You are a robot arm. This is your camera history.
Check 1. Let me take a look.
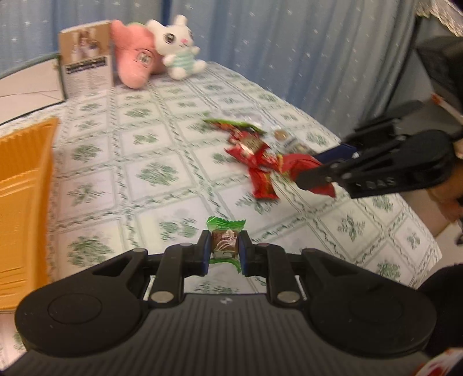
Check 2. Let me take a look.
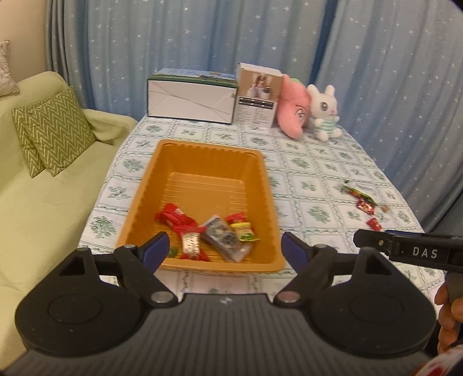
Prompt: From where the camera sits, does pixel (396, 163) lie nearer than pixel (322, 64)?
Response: No.

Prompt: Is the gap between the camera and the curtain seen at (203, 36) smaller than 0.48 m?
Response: No.

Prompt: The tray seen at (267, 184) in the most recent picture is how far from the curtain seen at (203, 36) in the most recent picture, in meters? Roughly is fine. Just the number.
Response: 0.79

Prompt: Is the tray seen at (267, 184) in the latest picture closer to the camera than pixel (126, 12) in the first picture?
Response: Yes.

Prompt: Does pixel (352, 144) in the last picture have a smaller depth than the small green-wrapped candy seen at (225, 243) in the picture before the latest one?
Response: No.

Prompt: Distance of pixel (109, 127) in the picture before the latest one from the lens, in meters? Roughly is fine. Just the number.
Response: 0.34

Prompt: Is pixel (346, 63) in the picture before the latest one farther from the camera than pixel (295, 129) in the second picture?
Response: Yes.

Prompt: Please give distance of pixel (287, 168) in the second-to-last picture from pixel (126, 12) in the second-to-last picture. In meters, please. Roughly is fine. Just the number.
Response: 0.76

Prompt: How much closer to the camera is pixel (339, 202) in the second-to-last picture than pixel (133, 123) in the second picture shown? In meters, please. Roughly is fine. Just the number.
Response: 0.73

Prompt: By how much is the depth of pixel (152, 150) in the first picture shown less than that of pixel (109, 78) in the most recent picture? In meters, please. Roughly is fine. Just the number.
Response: 0.70

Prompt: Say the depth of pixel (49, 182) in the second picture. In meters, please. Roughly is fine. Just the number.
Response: 0.79

